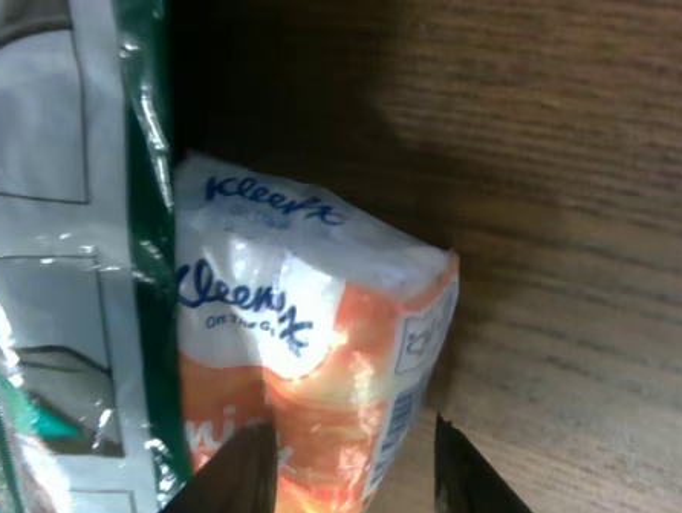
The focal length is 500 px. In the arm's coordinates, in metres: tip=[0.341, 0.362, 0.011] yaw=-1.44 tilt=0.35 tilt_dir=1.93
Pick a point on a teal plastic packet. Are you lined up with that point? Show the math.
Teal plastic packet: pixel (17, 262)
Where the gripper would land: (340, 456)
Offset right in the picture: about -0.045 m
Offset up in the picture: about 0.042 m
Picture right, in the arm's axes = (cos(yaw), sin(yaw)) = (cos(-1.44), sin(-1.44)) = (0.130, -0.991)
Picture up, in the arm's axes = (-sin(yaw), cos(yaw)) = (0.991, 0.130)
Move = offset right * picture right + offset up * picture up = -0.045 * (0.130, -0.991) + 0.042 * (0.991, 0.130) = (0.036, 0.050) m
New position = tip + move = (0.341, 0.362) + (0.036, 0.050) = (0.377, 0.412) m
Distance to move = sqrt(0.036^2 + 0.050^2) = 0.062 m
Lined up (within 0.02 m)? 0.062 >= 0.02, so no
